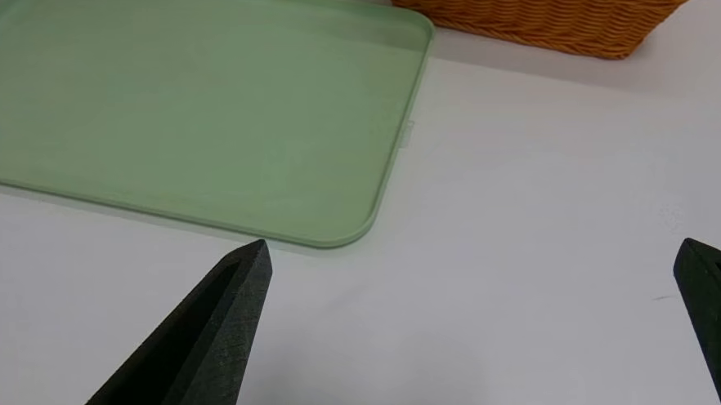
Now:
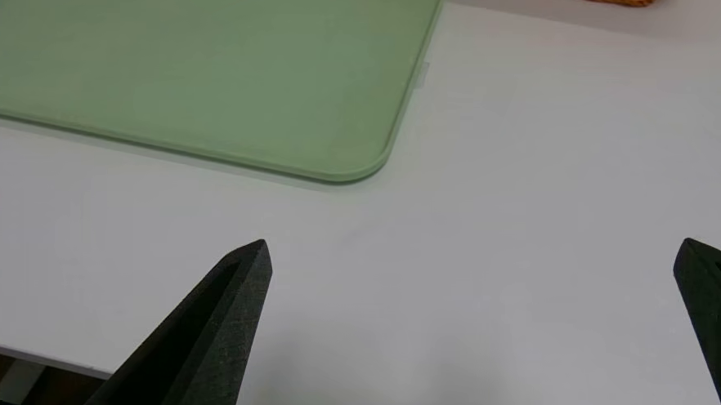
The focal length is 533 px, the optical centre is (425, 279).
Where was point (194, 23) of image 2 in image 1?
[185, 82]
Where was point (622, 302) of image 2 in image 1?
[599, 365]
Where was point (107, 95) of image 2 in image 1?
[101, 159]
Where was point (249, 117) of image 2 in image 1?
[240, 180]
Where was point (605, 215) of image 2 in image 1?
[583, 276]
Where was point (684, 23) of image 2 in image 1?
[661, 75]
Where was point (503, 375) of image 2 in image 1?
out of view
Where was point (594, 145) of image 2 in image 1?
[574, 204]
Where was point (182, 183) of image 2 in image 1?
[175, 249]
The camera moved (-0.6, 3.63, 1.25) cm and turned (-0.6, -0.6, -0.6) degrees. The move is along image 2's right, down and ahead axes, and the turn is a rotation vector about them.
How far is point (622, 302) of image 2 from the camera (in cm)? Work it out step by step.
Match in image 1: (599, 365)
Lens distortion: small
Corrected for the turn = (599, 365) rotated by (0.6, 0.6, 0.6) degrees = (604, 361)
Shift in y = 361 - 302 = 59 px
Pixels from centre = 361 - 279 = 82 px
Depth = (focal length × move down - pixels from centre × move ahead) / shift = (533 × 3.63 - 82 × 1.25) / 59 = (1934.79 - 102.5) / 59 = 1832.29 / 59 = 31.1 cm
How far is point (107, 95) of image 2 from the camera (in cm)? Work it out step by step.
Match in image 1: (101, 159)
Lens distortion: small
Corrected for the turn = (101, 159) rotated by (0.6, 0.6, 0.6) degrees = (109, 151)
Shift in y = 151 - 95 = 56 px
Pixels from centre = 151 - 279 = -128 px
Depth = (focal length × move down - pixels from centre × move ahead) / shift = (533 × 3.63 - (-128) × 1.25) / 56 = (1934.79 - (-160)) / 56 = 2094.79 / 56 = 37.4 cm
